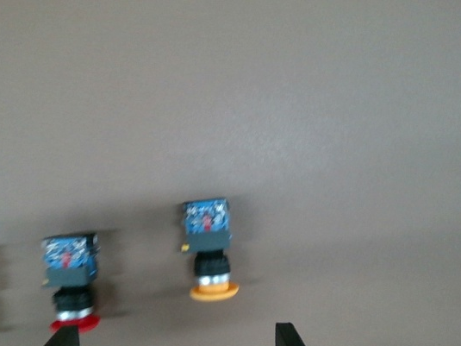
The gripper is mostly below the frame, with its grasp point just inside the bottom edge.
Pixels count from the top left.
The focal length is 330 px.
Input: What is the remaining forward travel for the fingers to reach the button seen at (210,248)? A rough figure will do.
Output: 10 centimetres
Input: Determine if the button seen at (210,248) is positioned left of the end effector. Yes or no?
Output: no
